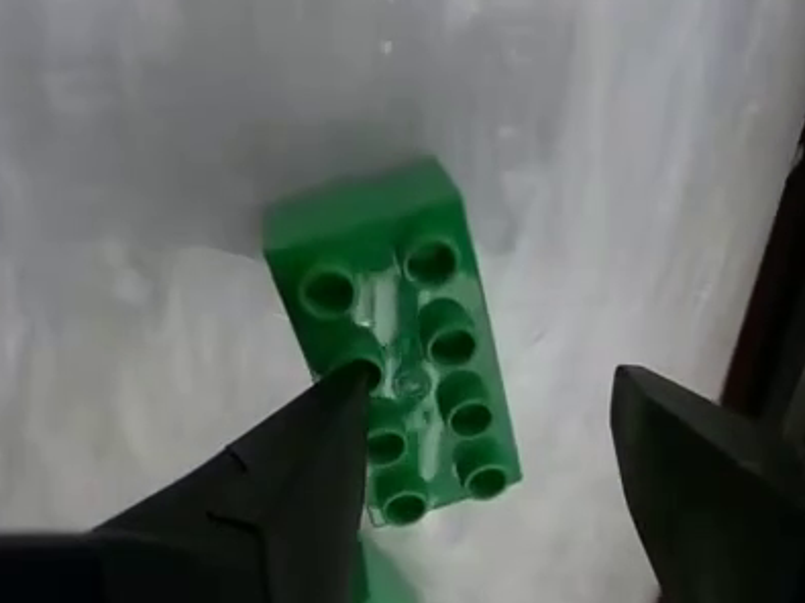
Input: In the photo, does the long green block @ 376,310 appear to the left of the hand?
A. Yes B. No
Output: A
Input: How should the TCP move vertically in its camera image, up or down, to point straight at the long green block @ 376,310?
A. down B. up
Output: B
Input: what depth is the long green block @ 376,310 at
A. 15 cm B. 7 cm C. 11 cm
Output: C
